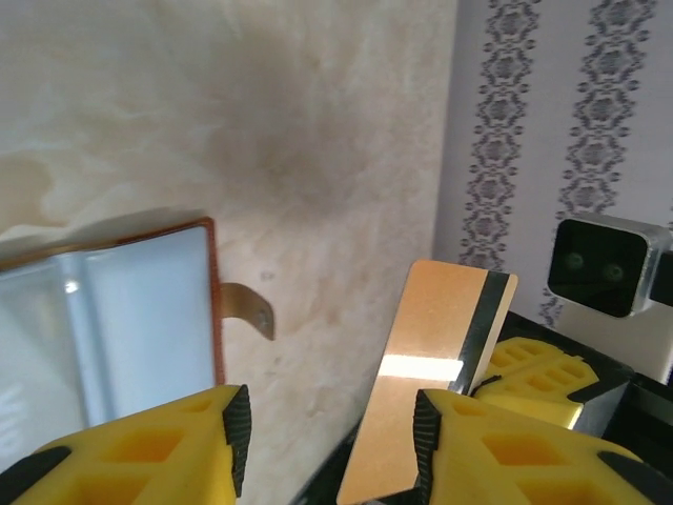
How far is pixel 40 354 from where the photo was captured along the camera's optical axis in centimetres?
14.5

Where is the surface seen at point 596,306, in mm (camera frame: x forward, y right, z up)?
(195, 127, -24)

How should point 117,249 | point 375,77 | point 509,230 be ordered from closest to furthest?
point 117,249 < point 375,77 < point 509,230

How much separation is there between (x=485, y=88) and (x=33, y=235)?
0.633m

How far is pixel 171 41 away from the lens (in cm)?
18.6

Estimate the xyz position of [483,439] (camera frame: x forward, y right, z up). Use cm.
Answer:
(6.9, 2.6, -3.1)

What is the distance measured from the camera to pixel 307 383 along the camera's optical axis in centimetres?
35.5

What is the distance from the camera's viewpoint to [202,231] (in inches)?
8.42

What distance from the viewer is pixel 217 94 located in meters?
0.214

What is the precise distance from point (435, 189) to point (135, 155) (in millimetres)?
511

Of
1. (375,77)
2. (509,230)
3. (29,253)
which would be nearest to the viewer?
(29,253)

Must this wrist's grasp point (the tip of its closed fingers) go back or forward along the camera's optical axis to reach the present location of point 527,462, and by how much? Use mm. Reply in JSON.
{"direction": "back", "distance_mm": 22}

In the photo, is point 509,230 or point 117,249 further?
point 509,230

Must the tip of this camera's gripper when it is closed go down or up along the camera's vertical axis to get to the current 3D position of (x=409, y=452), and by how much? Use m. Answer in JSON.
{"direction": "down", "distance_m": 0.032}

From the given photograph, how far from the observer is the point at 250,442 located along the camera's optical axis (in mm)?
292

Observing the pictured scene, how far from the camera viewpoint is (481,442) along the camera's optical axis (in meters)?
0.068

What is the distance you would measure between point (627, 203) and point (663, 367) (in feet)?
1.572

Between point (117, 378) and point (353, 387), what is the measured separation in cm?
31.5

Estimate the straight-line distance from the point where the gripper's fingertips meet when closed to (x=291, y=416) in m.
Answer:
0.265

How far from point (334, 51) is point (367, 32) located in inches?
2.46

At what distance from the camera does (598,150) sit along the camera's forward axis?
56.9cm

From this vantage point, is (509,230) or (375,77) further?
(509,230)

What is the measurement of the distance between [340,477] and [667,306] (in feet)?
1.163

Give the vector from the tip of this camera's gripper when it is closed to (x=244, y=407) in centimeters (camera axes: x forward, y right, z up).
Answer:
(-0.4, -1.9, 0.1)

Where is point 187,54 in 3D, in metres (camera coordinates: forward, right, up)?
(0.194, -0.067, 0.095)

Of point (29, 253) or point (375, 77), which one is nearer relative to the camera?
point (29, 253)

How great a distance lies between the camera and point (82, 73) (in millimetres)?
154
